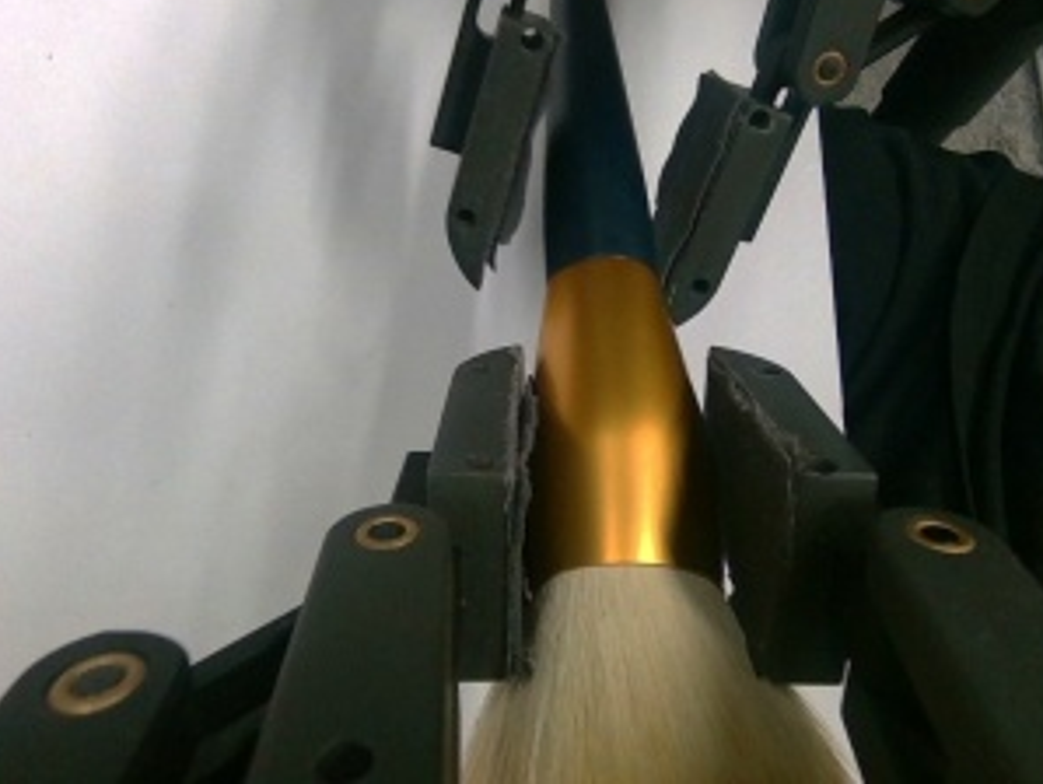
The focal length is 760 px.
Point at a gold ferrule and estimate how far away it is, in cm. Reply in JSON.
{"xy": [624, 509], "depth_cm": 7.3}
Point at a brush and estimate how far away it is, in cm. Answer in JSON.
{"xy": [638, 705], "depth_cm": 5.9}
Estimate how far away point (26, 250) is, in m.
0.154
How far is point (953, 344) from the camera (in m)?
0.313
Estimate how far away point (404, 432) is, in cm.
16.2
